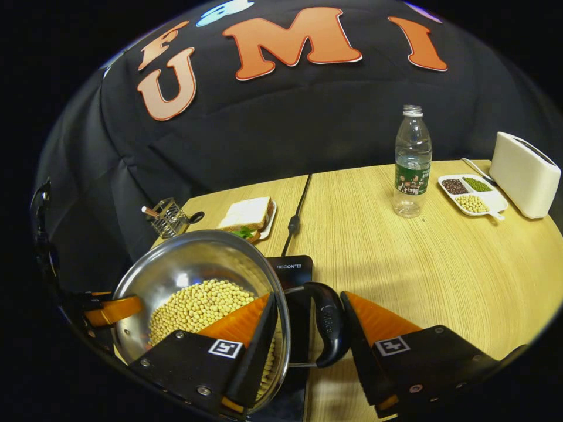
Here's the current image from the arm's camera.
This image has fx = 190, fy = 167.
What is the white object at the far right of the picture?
A white toaster
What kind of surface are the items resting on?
A light wood-grain table
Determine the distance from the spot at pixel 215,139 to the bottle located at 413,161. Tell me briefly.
The distance is about 55.2 cm.
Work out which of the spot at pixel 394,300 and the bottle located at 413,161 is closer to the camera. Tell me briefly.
That would be the spot at pixel 394,300.
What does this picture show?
A gripper's jaws are around the handle of a metal pot of pale yellow beans, with a plastic bottle, a sandwich, a divided dish and a toaster nearby and a black curtain with large letters behind.
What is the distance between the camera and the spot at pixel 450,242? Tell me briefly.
Its depth is about 21.3 cm.
